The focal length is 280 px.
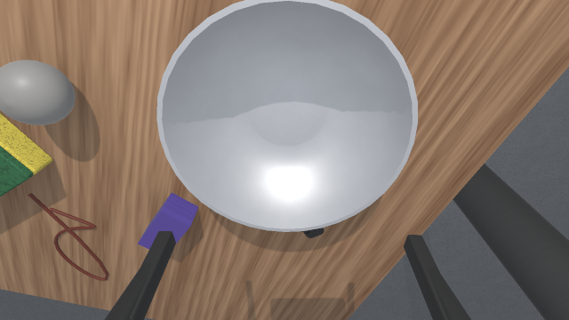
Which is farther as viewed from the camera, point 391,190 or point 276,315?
point 276,315

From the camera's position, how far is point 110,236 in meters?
0.29

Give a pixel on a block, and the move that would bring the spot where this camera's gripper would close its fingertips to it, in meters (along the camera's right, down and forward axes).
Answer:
[170, 220], offset (-0.101, 0.021, 0.132)

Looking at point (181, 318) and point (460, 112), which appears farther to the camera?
point (181, 318)

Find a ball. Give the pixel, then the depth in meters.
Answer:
[35, 92], 0.173 meters

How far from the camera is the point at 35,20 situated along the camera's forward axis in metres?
0.19

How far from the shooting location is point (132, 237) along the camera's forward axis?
293mm

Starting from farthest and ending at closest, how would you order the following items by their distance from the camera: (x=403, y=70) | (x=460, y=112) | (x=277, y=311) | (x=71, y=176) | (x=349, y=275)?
1. (x=277, y=311)
2. (x=349, y=275)
3. (x=71, y=176)
4. (x=460, y=112)
5. (x=403, y=70)

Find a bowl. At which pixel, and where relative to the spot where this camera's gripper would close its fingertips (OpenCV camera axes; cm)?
(287,113), offset (0.1, -6.7, 10.1)

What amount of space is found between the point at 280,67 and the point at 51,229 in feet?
0.95

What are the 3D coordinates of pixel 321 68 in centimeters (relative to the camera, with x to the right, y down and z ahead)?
(2.5, -6.3, 19.3)

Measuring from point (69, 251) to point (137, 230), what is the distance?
9.0 cm

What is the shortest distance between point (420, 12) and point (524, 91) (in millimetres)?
102

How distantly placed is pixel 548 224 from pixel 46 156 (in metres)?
0.62

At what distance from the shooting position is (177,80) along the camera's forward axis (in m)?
0.16

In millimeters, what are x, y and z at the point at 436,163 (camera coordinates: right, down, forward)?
(130, 3, 238)

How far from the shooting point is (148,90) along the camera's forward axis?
20.9 centimetres

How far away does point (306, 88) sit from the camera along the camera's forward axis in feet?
0.66

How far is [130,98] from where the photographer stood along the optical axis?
0.21 metres

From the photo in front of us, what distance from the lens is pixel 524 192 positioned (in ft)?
4.24
